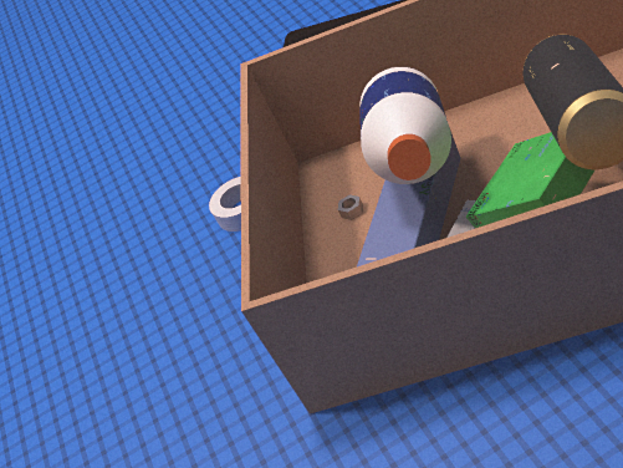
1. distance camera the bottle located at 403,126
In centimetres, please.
~68.4 centimeters
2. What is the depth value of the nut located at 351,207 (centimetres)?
~82.7 centimeters
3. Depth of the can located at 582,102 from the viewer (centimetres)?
~59.2 centimeters
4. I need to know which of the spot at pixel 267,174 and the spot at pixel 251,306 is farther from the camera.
The spot at pixel 267,174
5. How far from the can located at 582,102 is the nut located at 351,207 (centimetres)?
~27.6 centimeters
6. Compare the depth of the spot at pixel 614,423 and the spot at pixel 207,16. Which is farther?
The spot at pixel 207,16
